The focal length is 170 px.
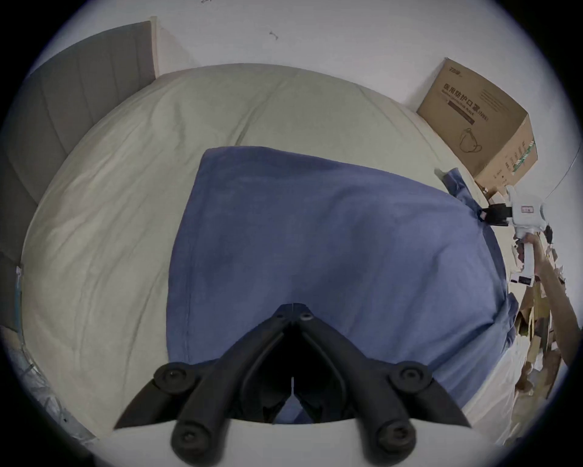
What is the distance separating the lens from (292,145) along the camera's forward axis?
0.702 feet

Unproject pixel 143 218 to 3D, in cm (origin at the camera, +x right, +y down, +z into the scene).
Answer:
(-14.5, -1.5, 12.8)

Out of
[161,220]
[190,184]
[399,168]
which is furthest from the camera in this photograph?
[399,168]

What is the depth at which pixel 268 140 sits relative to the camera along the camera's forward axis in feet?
0.69

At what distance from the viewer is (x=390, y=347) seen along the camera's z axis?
0.407 feet

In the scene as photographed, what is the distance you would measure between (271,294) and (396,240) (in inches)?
5.63

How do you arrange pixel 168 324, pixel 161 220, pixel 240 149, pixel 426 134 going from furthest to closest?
1. pixel 426 134
2. pixel 240 149
3. pixel 161 220
4. pixel 168 324

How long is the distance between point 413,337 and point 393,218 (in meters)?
0.14

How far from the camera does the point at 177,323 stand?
0.10 m

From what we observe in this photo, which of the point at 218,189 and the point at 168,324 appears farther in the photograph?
the point at 218,189

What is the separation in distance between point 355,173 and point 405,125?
0.47 m

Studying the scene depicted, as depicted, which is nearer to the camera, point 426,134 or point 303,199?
point 303,199

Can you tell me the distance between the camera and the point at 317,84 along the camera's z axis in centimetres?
43.0

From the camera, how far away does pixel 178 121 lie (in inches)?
8.24

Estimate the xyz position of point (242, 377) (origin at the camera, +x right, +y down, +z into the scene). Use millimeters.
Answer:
(-18, 51, 46)

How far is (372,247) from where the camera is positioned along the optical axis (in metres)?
0.16

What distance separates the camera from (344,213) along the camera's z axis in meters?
0.17

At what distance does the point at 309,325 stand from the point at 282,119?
0.29 metres

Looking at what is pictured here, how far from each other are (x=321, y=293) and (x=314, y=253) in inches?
1.41

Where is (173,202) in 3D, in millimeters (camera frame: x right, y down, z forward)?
(-116, -31, 143)

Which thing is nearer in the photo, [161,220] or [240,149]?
[161,220]

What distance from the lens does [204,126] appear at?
20.8 centimetres

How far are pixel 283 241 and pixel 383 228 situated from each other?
4.32 inches
